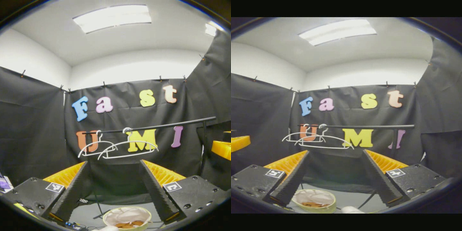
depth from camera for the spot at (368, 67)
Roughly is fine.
approx. 1291mm

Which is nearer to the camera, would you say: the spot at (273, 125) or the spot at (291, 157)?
the spot at (291, 157)

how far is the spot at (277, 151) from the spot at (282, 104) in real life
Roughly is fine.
approx. 776mm

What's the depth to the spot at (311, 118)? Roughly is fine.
approx. 1255mm

